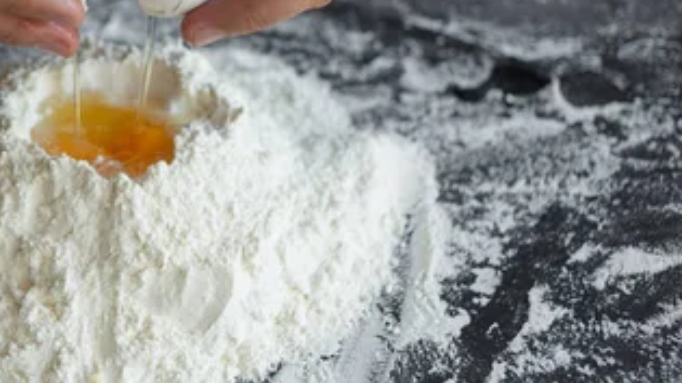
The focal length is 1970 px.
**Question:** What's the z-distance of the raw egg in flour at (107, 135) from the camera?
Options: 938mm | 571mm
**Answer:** 938mm

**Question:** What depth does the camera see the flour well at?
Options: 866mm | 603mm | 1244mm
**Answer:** 866mm

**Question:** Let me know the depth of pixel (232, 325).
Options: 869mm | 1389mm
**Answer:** 869mm

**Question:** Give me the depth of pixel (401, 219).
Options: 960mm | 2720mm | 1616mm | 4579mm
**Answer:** 960mm

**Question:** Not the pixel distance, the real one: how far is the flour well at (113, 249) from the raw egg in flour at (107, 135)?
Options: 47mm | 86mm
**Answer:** 86mm

